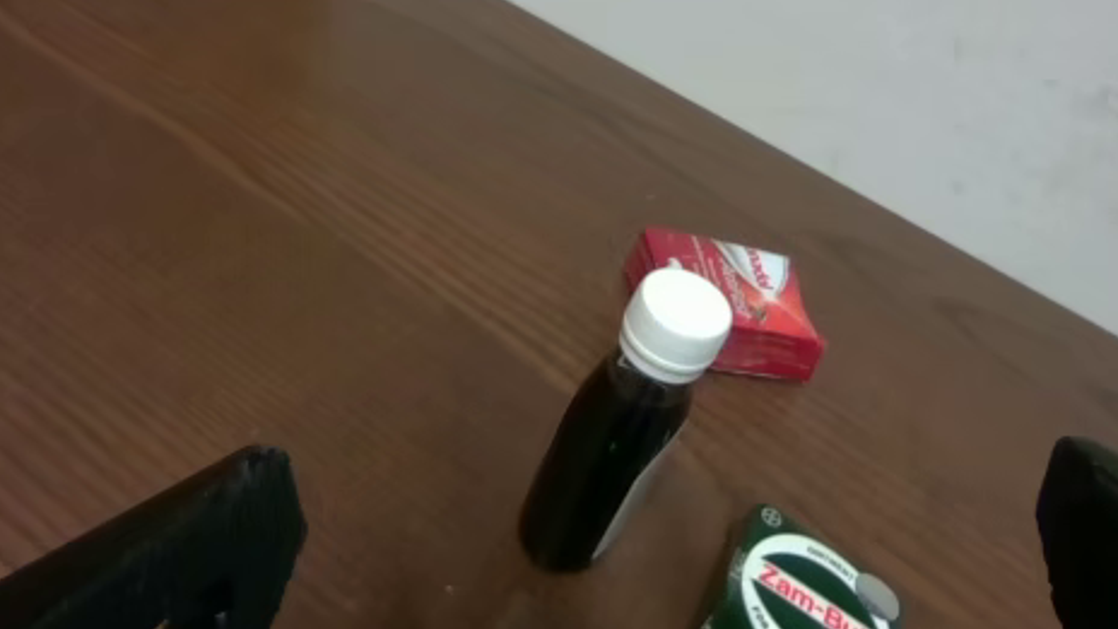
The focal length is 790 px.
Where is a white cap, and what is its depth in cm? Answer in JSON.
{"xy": [675, 328], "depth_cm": 21.7}
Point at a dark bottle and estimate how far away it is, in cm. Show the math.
Pixel: (627, 410)
Edges: (575, 395), (667, 448)
Apparent size = sqrt((667 - 575)^2 + (448 - 395)^2) = 106 px
Real size ≈ 3.2 cm
Distance from the camera = focal length * real size / apparent size = 790 * 3.2 / 106 = 23.8 cm
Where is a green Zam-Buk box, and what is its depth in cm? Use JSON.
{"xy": [798, 594], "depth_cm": 26.3}
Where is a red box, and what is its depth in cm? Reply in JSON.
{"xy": [777, 345], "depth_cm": 37.6}
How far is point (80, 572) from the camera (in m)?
0.063
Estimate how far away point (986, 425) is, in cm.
43.4
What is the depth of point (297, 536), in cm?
9.8
